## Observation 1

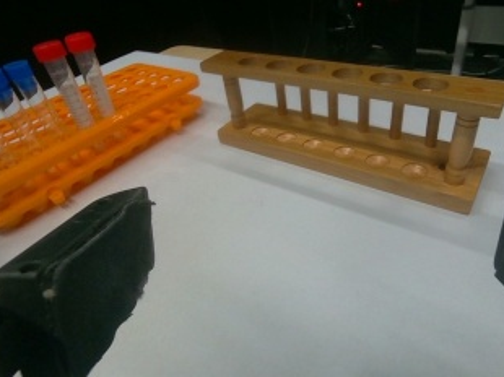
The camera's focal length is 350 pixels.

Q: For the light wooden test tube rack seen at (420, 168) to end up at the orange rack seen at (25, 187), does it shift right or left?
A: Left.
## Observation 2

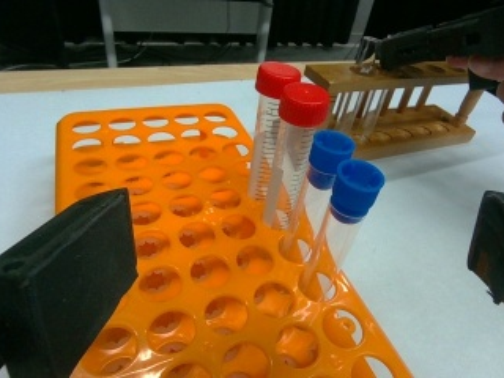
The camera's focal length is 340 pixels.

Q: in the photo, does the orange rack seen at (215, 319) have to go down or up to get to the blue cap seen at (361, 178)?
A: Up.
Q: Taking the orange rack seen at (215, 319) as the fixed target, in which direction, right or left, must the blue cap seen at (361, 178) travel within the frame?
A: Left.
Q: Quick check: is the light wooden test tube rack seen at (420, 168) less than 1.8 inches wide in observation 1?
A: No.
